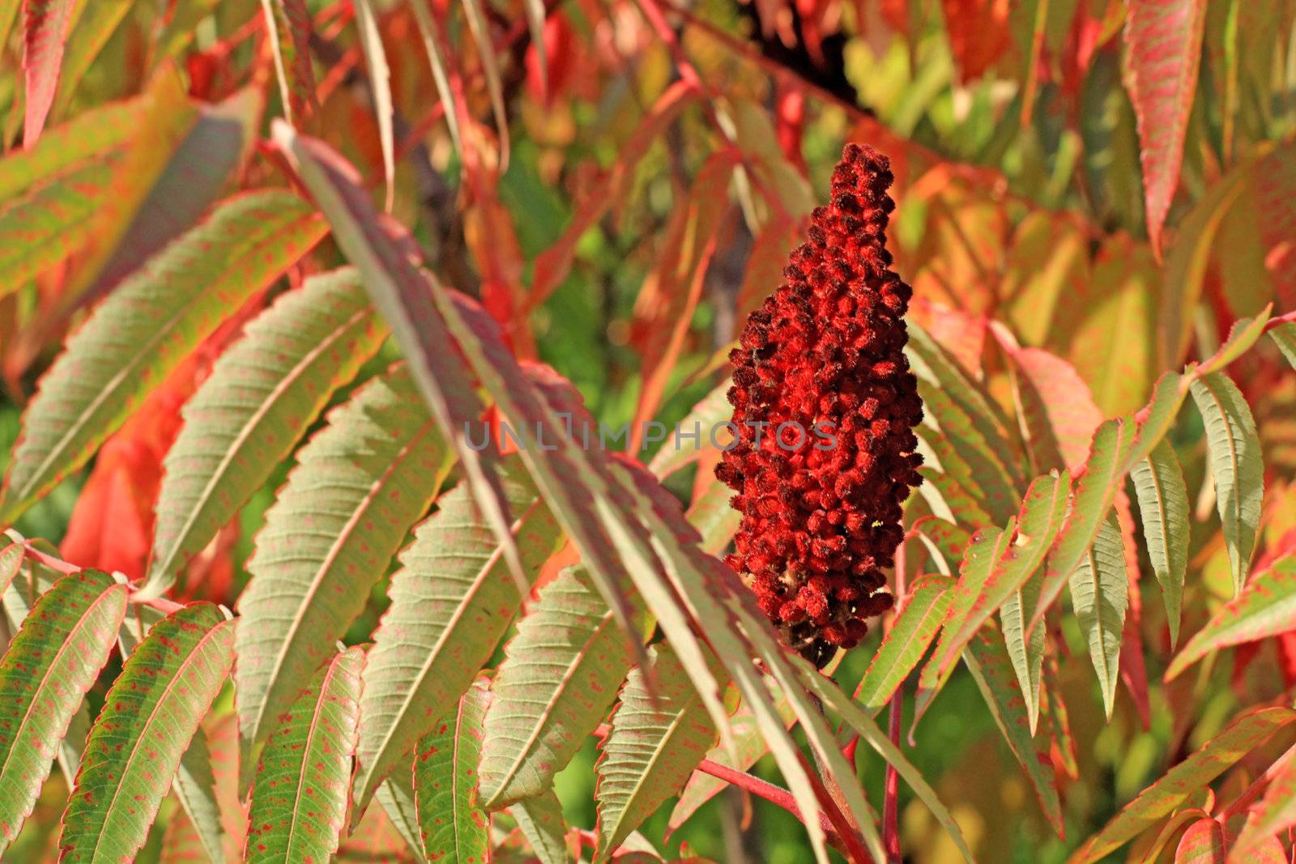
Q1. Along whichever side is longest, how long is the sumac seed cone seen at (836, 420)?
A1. Somewhere around 15.9 centimetres.

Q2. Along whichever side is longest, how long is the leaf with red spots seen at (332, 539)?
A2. Somewhere around 11.2 centimetres.

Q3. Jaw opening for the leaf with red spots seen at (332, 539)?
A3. Best guess: 3.5 centimetres.

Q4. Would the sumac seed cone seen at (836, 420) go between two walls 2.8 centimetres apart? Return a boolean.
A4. False

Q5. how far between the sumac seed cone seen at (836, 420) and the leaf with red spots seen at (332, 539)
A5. My estimate is 16.1 centimetres.

